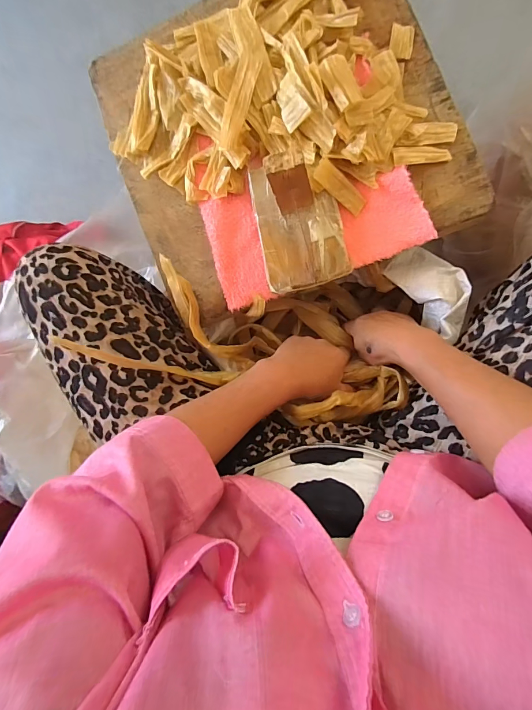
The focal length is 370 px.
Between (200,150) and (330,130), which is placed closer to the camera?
(330,130)

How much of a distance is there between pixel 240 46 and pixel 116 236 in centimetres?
57.0

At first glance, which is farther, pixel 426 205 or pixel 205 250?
pixel 205 250

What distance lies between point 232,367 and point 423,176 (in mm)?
303

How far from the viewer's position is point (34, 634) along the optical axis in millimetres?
181

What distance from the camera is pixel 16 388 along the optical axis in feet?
1.80

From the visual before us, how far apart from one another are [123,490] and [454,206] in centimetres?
41.0

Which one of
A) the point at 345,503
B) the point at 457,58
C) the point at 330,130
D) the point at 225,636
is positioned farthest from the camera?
the point at 457,58

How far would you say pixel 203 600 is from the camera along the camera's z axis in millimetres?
204

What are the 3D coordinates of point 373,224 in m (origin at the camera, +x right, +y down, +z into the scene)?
(0.117, -0.142, 0.408)

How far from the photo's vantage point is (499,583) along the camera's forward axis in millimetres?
189

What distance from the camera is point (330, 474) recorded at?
0.32m

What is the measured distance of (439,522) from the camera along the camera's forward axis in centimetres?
23.0

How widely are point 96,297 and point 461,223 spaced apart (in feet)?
1.30

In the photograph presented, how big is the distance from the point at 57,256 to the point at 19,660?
1.158 feet

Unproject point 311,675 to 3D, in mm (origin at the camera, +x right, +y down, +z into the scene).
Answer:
(21, 149, 172)

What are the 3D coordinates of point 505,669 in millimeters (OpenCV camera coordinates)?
(104, 136, 161)

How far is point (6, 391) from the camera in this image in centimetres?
54.0

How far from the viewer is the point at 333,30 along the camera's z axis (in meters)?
0.40

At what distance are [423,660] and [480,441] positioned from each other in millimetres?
169

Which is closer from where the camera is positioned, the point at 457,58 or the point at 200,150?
the point at 200,150

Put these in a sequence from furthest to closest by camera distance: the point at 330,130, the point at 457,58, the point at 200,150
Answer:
the point at 457,58 > the point at 200,150 > the point at 330,130

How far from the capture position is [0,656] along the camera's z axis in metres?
0.17
